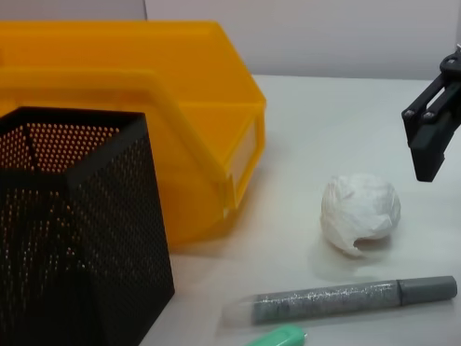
Q: Measure the width of the glue stick located at <345, 301> from the image. I need it in cm.
A: 1.6 cm
Q: Which is nearest the camera out of the pen holder located at <75, 231> and the glue stick located at <345, 301>?
A) the glue stick
B) the pen holder
A: B) the pen holder
Q: What's the overall length of the glue stick located at <345, 301>?
A) 12.9 cm
B) 8.6 cm
C) 5.7 cm
A: A) 12.9 cm
